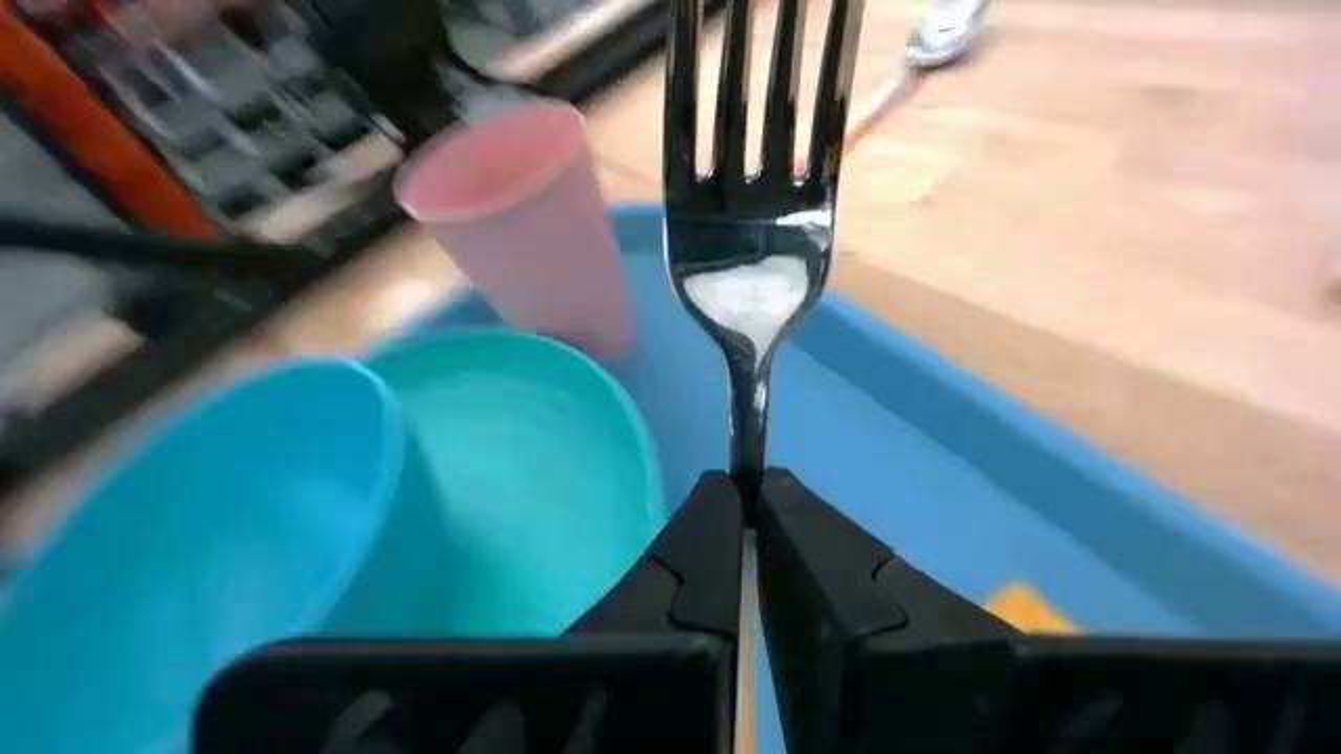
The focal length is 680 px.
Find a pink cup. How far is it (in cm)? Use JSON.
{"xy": [514, 227], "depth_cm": 26.7}
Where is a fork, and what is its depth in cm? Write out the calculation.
Location: (746, 220)
Opposite edges: (665, 245), (827, 263)
Apparent size = √((827 - 665)² + (263 - 245)²) = 163 px
Actual size ≈ 2.4 cm
Depth = focal length · actual size / apparent size = 680 · 2.4 / 163 = 10.0 cm
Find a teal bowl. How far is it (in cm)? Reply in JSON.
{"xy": [529, 430], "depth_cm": 30.8}
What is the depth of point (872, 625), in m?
0.06
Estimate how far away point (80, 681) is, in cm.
20.6
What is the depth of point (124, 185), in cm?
203.8
